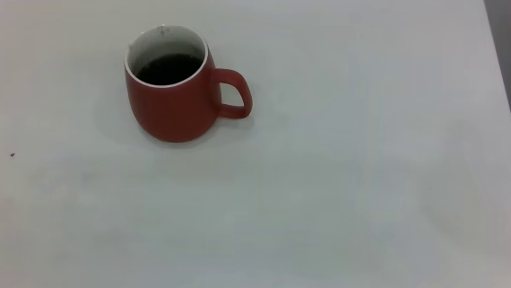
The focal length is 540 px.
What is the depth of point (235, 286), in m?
0.502
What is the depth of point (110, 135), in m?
0.587
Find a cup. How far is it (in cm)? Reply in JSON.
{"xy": [177, 112], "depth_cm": 52.9}
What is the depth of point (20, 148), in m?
0.581
